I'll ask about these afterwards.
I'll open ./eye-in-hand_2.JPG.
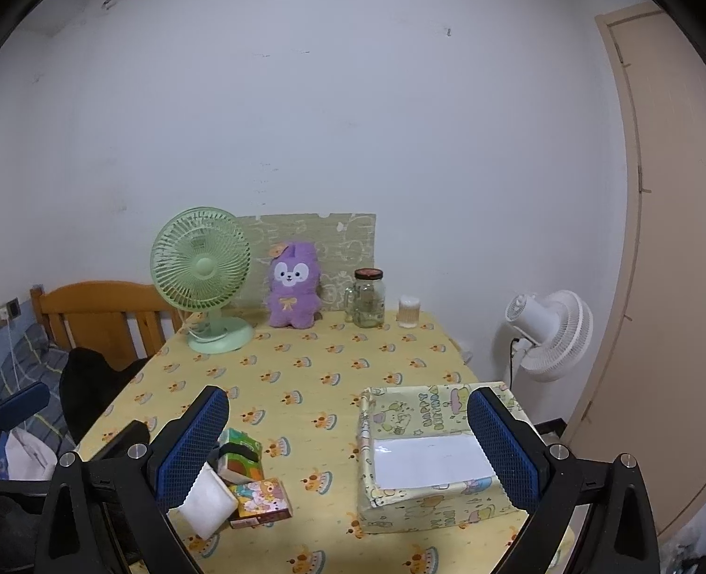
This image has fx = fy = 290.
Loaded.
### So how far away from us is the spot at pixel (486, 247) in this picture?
I'd say 0.806 meters.

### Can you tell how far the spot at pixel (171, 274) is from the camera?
Somewhere near 0.474 meters.

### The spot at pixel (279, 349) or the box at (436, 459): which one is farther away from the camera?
Probably the spot at pixel (279, 349).

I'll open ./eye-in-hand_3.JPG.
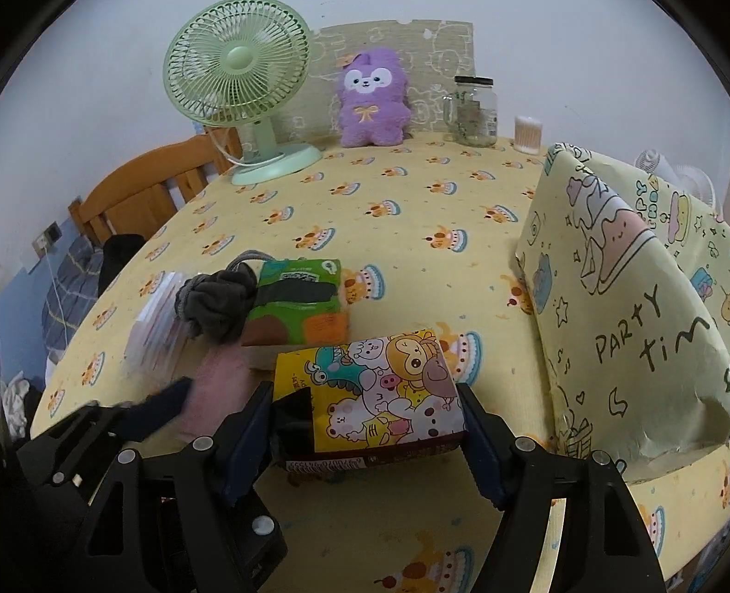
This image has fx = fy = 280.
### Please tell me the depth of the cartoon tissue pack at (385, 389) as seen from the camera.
0.102 meters or so.

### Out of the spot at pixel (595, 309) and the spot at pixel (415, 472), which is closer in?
The spot at pixel (595, 309), by the look of it.

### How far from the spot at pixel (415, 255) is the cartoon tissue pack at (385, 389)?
Roughly 0.136 meters in a straight line.

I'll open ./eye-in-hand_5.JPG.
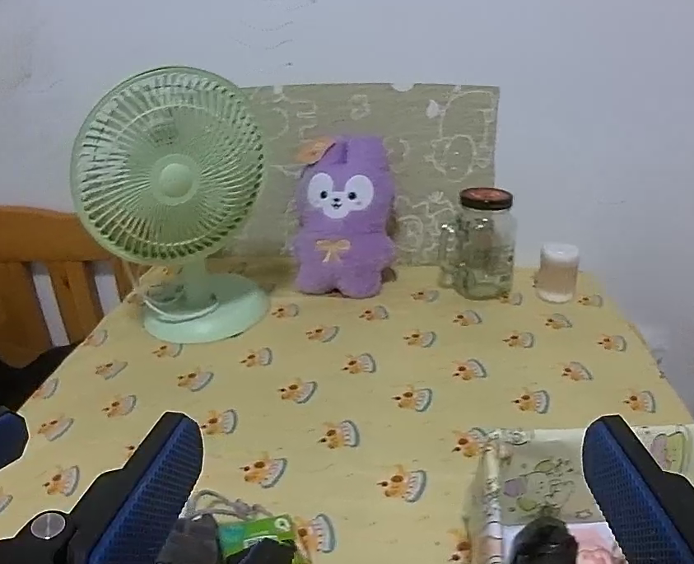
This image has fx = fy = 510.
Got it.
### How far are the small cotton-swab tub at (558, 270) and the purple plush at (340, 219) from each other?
Estimated: 0.301 meters.

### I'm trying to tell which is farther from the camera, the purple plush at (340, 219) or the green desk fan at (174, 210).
It's the purple plush.

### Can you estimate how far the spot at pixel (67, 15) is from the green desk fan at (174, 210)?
Close to 0.505 meters.

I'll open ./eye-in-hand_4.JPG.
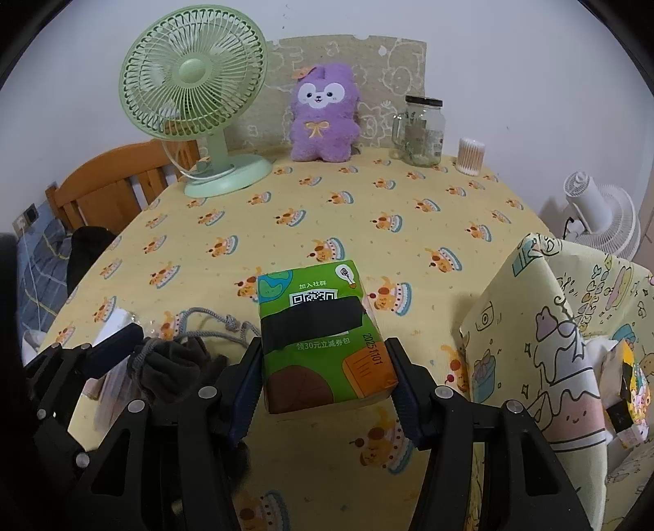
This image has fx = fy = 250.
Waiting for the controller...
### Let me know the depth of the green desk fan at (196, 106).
It's 0.243 meters away.

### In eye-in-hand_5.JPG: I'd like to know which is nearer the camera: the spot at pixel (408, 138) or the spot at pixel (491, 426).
The spot at pixel (491, 426), it seems.

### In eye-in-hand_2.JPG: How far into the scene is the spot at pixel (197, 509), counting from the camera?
0.201 meters or so.

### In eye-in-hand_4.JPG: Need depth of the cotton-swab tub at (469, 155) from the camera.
It's 0.390 meters away.

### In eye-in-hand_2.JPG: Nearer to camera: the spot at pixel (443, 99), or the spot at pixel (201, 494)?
The spot at pixel (201, 494) is in front.

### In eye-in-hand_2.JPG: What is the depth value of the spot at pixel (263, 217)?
Maybe 0.749 meters.

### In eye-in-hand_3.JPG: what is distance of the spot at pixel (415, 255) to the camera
Roughly 0.216 meters from the viewpoint.

